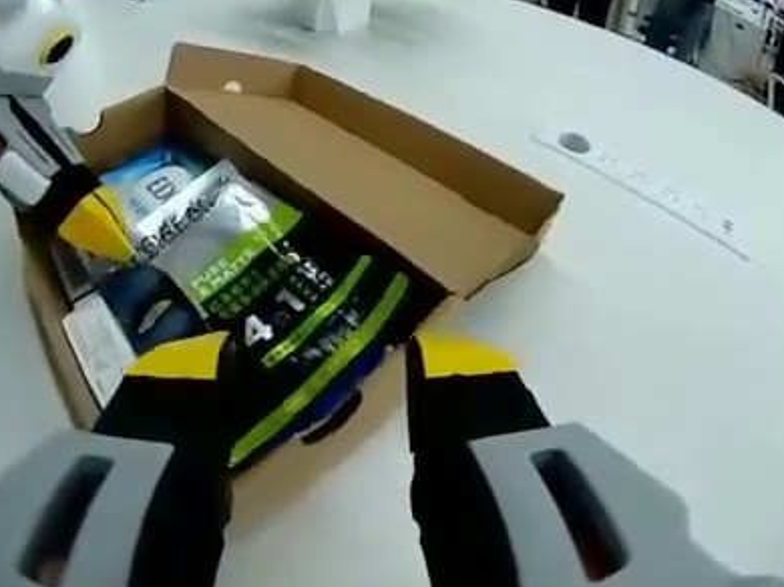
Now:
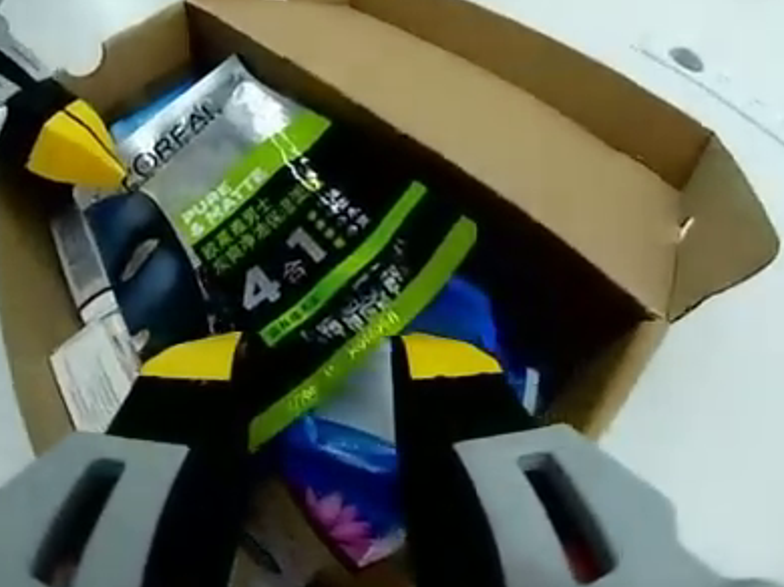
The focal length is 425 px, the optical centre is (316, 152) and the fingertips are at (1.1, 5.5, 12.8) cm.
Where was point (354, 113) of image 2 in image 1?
[294, 189]
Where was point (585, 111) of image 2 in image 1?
[465, 185]
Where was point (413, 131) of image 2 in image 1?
[335, 203]
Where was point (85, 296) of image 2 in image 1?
[77, 295]
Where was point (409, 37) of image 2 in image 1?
[334, 127]
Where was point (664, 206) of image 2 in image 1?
[510, 246]
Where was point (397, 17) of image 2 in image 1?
[326, 110]
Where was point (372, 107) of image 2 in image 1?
[305, 183]
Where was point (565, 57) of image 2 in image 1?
[452, 145]
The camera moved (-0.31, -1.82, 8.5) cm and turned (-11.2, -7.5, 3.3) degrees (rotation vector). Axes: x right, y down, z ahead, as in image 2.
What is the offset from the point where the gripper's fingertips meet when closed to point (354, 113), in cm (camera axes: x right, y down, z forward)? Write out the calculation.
Match in image 1: (294, 189)
Lens distortion: small
Without the rotation = (294, 189) rotated by (11.2, 7.5, -3.3) degrees = (350, 105)
Shift in y = 105 - 113 = -8 px, too small to triangulate
Estimated depth ≈ 15.8 cm
Right of the camera = (x - centre x) * depth / focal length = (354 - 316) * 15.8 / 425 = 1.4 cm
Down from the camera = (y - centre y) * depth / focal length = (113 - 152) * 15.8 / 425 = -1.4 cm
From the fingertips = (right, down, depth) - fingertips = (1.4, -1.4, 15.8) - (1.1, 5.5, 12.8) = (0.3, -6.9, 3.0) cm
If I closed now, would that point be between the fingertips? no
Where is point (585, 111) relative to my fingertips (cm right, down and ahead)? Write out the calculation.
Match in image 1: (465, 185)
Lens distortion: too large to triangulate
Estimated depth ≈ 21.6 cm
Right of the camera ≈ 16.1 cm
Down from the camera ≈ -2.4 cm
From the fingertips = (right, down, depth) - fingertips = (16.1, -2.4, 21.6) - (1.1, 5.5, 12.8) = (15.0, -7.9, 8.8) cm
If I closed now, would that point be between the fingertips? no
